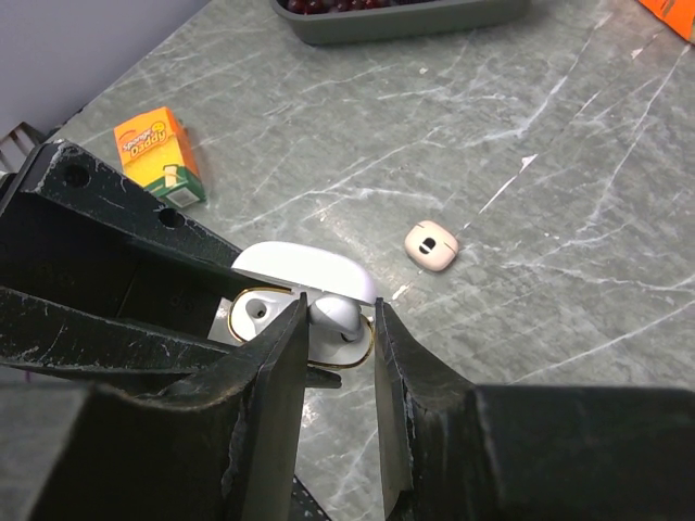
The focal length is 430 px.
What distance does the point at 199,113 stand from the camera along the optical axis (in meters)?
0.570

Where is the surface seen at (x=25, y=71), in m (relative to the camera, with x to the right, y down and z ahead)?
(-0.432, -0.245, 0.553)

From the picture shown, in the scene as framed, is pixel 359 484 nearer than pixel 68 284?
No

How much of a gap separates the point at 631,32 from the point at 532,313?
1.234ft

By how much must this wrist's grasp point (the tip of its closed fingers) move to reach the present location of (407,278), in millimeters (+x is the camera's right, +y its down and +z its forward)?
(62, 4, 316)

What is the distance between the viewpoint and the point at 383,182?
0.502 metres

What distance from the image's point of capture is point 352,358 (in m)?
0.150

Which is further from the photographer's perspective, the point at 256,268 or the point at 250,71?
the point at 250,71

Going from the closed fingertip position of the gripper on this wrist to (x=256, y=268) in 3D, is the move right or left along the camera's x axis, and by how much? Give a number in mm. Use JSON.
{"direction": "left", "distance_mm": 29}

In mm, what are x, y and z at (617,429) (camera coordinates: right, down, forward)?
(19, 13, 31)

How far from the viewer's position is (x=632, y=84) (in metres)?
0.496

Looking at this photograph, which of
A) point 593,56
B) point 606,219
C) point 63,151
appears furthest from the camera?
point 593,56

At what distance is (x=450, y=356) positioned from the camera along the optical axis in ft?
1.428

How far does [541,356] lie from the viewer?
42.3cm

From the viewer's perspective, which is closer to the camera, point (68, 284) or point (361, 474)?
point (68, 284)

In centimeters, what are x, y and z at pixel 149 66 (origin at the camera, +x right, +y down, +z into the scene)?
(-29.7, -27.5, 60.8)

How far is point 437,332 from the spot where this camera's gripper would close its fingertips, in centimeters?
31.3

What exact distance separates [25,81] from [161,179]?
0.269m

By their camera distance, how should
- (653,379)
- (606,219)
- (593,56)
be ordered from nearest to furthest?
(653,379) → (606,219) → (593,56)

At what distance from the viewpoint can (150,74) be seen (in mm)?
603

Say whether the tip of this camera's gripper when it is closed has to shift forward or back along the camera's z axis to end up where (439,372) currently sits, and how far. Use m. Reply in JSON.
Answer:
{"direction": "back", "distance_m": 0.065}

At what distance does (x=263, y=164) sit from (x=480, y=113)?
0.272m

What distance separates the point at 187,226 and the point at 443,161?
39.1cm

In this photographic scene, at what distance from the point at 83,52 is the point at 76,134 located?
0.112m

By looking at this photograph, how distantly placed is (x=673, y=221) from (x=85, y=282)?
0.523m

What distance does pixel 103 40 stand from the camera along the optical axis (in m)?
0.592

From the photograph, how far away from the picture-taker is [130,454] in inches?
1.55
